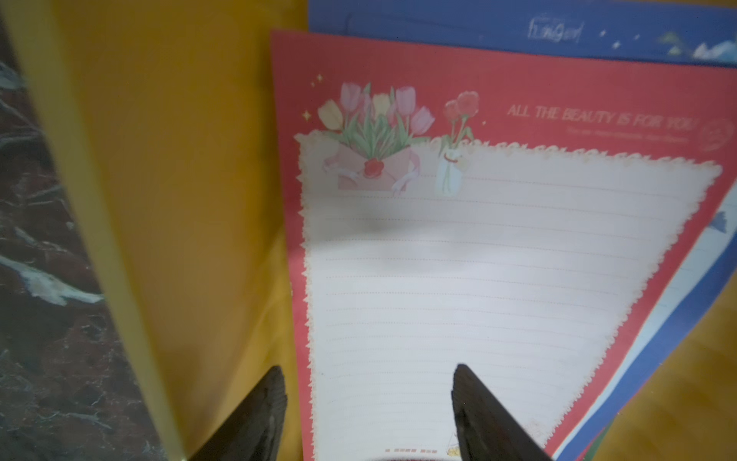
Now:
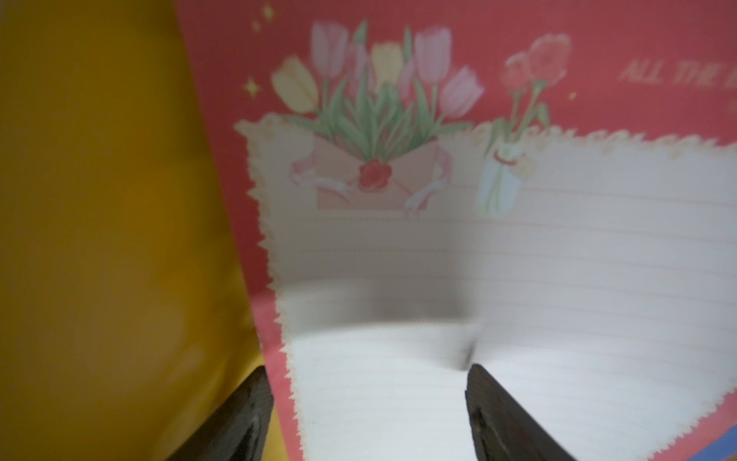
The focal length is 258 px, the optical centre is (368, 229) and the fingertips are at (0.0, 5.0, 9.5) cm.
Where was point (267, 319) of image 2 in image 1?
[297, 272]
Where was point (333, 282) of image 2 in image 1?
[345, 243]
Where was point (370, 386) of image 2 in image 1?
[368, 336]
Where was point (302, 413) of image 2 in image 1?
[314, 363]
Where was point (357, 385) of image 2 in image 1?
[358, 336]
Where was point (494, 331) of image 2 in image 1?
[456, 283]
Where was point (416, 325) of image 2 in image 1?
[404, 279]
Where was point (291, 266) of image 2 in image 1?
[317, 229]
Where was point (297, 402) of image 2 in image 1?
[312, 351]
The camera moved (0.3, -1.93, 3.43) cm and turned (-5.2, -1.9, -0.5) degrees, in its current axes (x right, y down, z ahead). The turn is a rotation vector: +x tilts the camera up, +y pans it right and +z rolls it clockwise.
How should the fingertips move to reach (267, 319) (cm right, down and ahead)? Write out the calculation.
In image 1: (297, 272)
Lens distortion: small
Without the rotation = (297, 272) rotated by (5.2, 1.9, 0.5) degrees = (307, 247)
Parallax in y = 247 - 319 = -72 px
Pixels from centre = 247 - 229 = 18 px
Depth = (focal length * move down - pixels from centre * move ahead) / parallax = (258 * (-1.93) - 18 * 3.43) / (-72) = (-497.94 - 61.74) / (-72) = -559.68 / (-72) = 7.8 cm
Right of the camera = (x - centre x) * depth / focal length = (267 - 368) * 7.8 / 258 = -3.1 cm
Down from the camera = (y - centre y) * depth / focal length = (319 - 229) * 7.8 / 258 = 2.7 cm
Offset = (right, down, depth) - fingertips = (-3.1, 2.7, 7.8) - (0.0, 5.0, 9.5) = (-3.1, -2.3, -1.7) cm
Is that point where the fingertips would close? no
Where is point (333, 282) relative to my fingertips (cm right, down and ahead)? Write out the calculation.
In image 1: (345, 243)
Lens distortion: small
Without the rotation = (345, 243) rotated by (5.2, 1.9, 0.5) degrees = (354, 219)
Parallax in y = 219 - 282 = -63 px
Pixels from centre = 219 - 229 = -10 px
Depth = (focal length * move down - pixels from centre * move ahead) / parallax = (258 * (-1.93) - (-10) * 3.43) / (-63) = (-497.94 - (-34.3)) / (-63) = -463.64 / (-63) = 7.4 cm
Right of the camera = (x - centre x) * depth / focal length = (333 - 368) * 7.4 / 258 = -1.0 cm
Down from the camera = (y - centre y) * depth / focal length = (282 - 229) * 7.4 / 258 = 1.5 cm
Offset = (right, down, depth) - fingertips = (-1.0, 1.5, 7.4) - (0.0, 5.0, 9.5) = (-1.0, -3.5, -2.1) cm
Is that point where the fingertips would close? no
